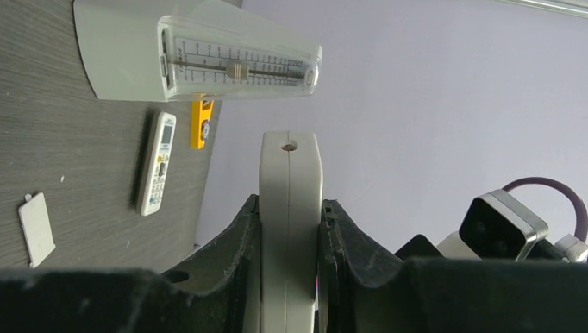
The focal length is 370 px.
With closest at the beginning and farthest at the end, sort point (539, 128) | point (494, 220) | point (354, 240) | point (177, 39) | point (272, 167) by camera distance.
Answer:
1. point (354, 240)
2. point (272, 167)
3. point (494, 220)
4. point (177, 39)
5. point (539, 128)

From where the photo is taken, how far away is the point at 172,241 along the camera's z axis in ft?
2.23

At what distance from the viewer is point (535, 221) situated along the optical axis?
22.5cm

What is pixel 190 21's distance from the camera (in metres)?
0.31

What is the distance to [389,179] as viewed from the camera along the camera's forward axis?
868mm

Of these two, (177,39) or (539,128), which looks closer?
(177,39)

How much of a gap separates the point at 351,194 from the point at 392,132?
175mm

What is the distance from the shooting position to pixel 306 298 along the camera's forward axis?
13.4 centimetres

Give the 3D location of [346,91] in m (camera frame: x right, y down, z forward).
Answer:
(0.122, -0.175, 0.865)

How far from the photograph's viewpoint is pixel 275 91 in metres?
0.34

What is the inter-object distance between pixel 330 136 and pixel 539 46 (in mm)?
536

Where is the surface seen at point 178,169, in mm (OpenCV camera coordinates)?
(-192, 5, 625)

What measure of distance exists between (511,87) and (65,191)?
907 mm

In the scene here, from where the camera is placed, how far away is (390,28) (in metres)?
0.86

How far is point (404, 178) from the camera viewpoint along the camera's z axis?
86.6 centimetres

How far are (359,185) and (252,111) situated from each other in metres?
0.30

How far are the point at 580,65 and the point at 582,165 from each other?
0.23 meters

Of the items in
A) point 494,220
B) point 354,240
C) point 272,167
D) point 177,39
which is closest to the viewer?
point 354,240

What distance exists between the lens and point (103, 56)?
30.9cm

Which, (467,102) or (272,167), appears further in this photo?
(467,102)

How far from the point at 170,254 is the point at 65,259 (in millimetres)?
334

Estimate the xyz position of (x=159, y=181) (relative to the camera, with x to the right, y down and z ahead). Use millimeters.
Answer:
(-175, 19, 490)

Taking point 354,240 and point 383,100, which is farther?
point 383,100
